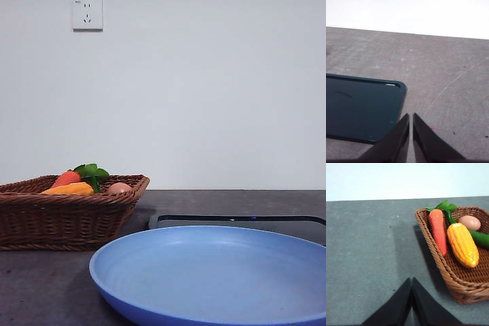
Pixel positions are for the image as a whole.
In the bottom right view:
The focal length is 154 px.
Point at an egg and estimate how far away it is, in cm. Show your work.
Position in the image: (469, 222)
Edges: (462, 216), (479, 228)
Span in the image = sqrt((479 - 462)^2 + (228 - 216)^2) = 21 px
True span ≈ 5.5 cm
Depth = focal length * true span / span in the image = 154 * 5.5 / 21 = 40.3 cm
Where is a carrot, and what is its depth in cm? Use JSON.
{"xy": [438, 228], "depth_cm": 36.6}
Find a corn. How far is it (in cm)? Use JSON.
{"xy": [463, 244], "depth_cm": 29.8}
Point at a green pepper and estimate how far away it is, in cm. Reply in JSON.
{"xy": [484, 239], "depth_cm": 34.7}
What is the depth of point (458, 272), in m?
0.299
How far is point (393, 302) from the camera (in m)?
0.084
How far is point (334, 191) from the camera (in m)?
0.661
